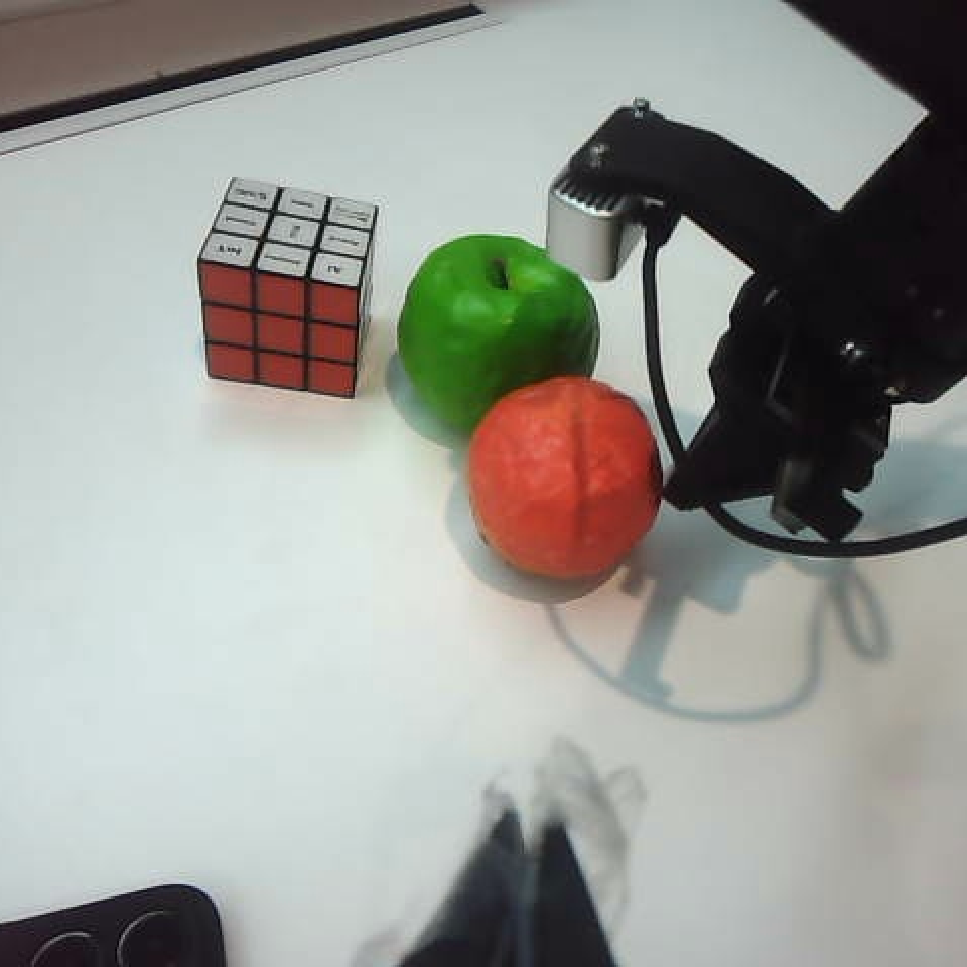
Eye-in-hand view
the cube at (287, 256) lateral offset from jaws	left: 4.6 inches
the apple at (498, 321) left-right offset relative to the gripper	left: 1.4 inches
the cube at (287, 256) offset from fingertips along pointing direction	10.8 inches
the apple at (498, 321) forward offset from fingertips along the gripper's axis	10.2 inches
